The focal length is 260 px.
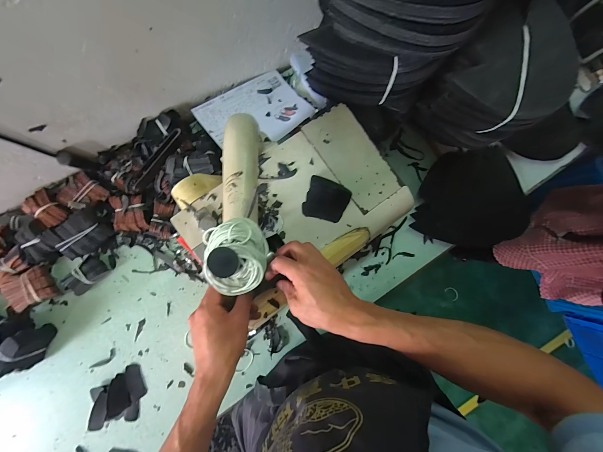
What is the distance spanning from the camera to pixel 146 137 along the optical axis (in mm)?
499

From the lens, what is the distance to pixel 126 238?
0.518m

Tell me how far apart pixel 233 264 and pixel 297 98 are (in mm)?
476

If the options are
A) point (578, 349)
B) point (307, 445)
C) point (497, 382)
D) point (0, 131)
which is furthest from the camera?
point (578, 349)

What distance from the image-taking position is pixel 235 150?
302 millimetres

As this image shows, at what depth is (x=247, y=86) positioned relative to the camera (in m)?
0.546

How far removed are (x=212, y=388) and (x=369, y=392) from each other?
0.175 meters

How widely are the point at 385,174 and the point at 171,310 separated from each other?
478 millimetres

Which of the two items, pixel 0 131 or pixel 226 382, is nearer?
pixel 226 382

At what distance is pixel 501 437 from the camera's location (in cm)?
46.8

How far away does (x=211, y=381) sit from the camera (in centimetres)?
29.6

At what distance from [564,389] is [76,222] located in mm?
703

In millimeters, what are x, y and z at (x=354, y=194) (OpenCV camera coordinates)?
(87, -52, 426)

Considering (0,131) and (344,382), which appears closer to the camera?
(344,382)

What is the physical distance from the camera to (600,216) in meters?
0.610

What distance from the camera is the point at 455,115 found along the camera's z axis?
1.397 feet

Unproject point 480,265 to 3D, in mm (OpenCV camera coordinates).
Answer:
(900, 201, 1305)

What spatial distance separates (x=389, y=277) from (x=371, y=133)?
0.302m

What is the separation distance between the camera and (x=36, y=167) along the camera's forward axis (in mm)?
436

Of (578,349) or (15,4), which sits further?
(578,349)

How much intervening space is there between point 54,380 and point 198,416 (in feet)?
1.310

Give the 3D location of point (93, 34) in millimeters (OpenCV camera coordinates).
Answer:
(-247, -228, 308)

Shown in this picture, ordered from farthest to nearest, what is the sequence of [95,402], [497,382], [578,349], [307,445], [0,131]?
1. [578,349]
2. [95,402]
3. [0,131]
4. [497,382]
5. [307,445]
